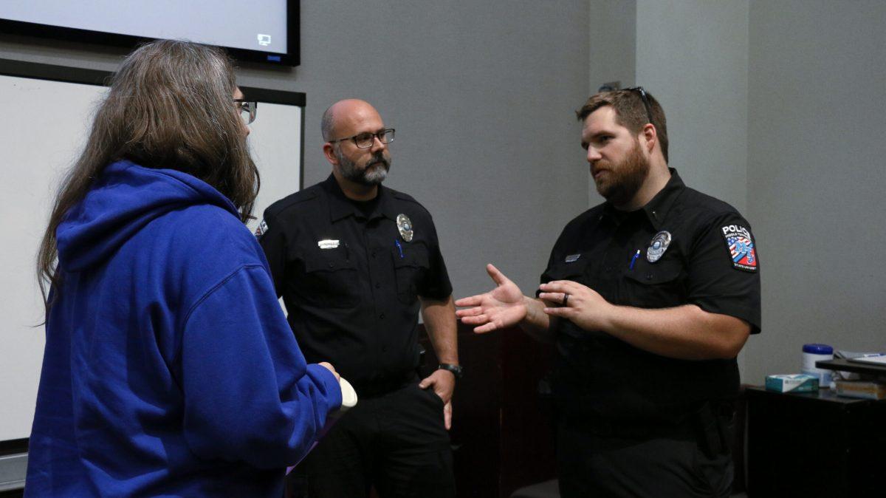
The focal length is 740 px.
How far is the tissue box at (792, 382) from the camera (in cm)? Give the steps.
Endpoints: (764, 384), (819, 382)
Physical size ≈ 21.8 cm
Size in pixels = sqrt((819 - 764)^2 + (384 - 382)^2) = 55 px
Distance from the camera = focal length * physical size / size in pixels = 740 * 21.8 / 55 = 293.3 cm
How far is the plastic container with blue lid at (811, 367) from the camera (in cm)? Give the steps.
Endpoints: (820, 343), (820, 387)
Physical size ≈ 18.5 cm
Size in pixels = 387 - 343 = 44 px
Distance from the camera = focal length * physical size / size in pixels = 740 * 18.5 / 44 = 311.1 cm
